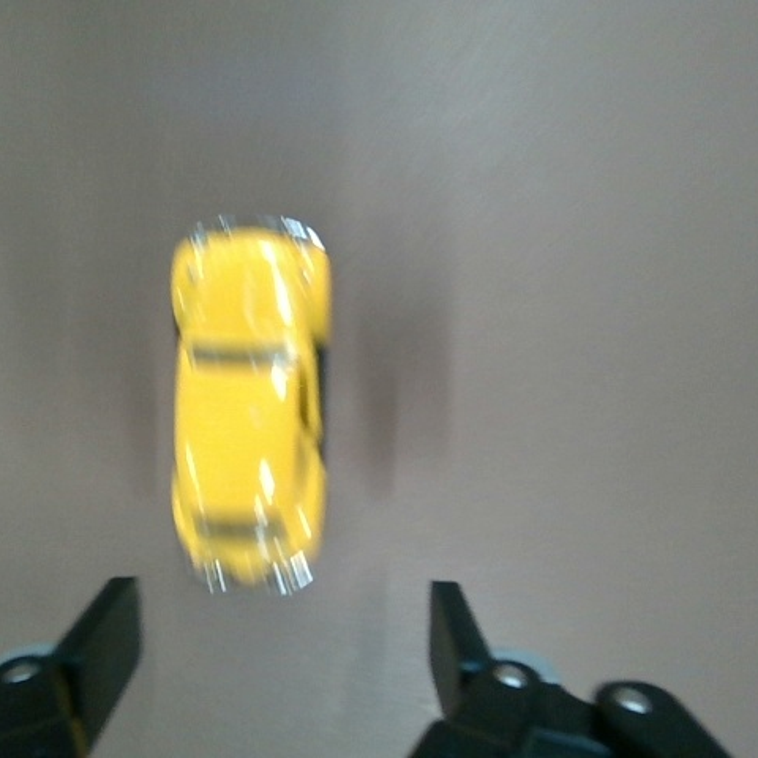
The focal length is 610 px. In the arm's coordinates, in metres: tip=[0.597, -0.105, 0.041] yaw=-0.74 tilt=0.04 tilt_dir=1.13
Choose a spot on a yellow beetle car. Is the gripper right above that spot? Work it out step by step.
Yellow beetle car: at (250, 277)
Spot straight below the gripper: (297, 548)
Gap right in the image ≈ -0.008 m
Gap up in the image ≈ 0.086 m
Image right, in the arm's axes = (cos(yaw), sin(yaw)) = (cos(-0.74), sin(-0.74)) = (0.738, -0.674)
Image up, in the arm's axes = (-sin(yaw), cos(yaw)) = (0.674, 0.738)
Move = gap right · image right + gap up · image up = -0.008 · (0.738, -0.674) + 0.086 · (0.674, 0.738) = (0.052, 0.069) m
New position = tip + move = (0.597, -0.105) + (0.052, 0.069) = (0.649, -0.036) m
Length of the move = √(0.052² + 0.069²) = 0.086 m
Lined up (within 0.02 m)? 0.086 ≥ 0.02, so no
